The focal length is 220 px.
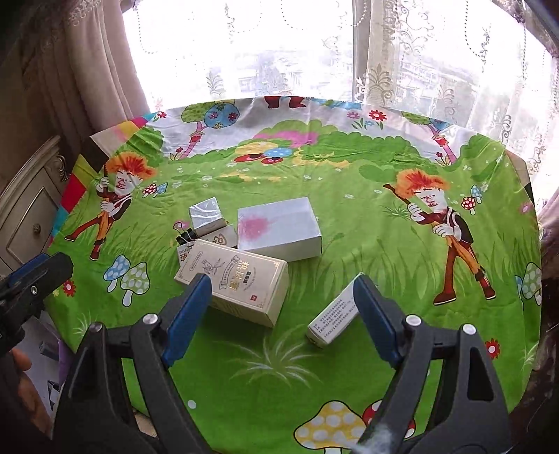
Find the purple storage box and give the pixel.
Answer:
(59, 349)

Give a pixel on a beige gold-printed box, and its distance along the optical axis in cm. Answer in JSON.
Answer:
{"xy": [232, 281], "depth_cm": 17.4}

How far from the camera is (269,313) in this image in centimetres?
16.1

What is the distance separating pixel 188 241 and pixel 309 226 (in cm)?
14.9

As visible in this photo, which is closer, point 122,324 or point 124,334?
point 124,334

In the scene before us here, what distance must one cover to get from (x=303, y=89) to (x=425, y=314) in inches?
21.96

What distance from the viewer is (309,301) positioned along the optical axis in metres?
0.207

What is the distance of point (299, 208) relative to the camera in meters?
0.248

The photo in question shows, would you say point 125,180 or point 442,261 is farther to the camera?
point 125,180

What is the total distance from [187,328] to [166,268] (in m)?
0.194

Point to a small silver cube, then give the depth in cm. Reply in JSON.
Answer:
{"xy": [208, 217], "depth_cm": 25.4}

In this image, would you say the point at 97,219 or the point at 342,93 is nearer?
the point at 97,219

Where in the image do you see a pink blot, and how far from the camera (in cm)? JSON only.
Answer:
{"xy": [254, 228], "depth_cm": 23.5}

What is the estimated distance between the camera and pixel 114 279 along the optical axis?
230 mm

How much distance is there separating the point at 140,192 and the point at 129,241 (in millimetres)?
130

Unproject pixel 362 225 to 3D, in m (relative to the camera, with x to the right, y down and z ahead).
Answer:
(0.105, 0.011, 0.270)

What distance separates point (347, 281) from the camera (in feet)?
0.717

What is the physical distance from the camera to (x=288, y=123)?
18.63 inches

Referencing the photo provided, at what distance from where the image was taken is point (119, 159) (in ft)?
1.214

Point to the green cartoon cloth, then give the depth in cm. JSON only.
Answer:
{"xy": [349, 224], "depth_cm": 27.4}

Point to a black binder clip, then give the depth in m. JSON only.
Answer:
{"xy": [185, 238], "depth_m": 0.255}

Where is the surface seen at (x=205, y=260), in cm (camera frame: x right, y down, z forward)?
(-7.2, 4.1, 19.0)

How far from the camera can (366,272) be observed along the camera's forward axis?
0.734 feet
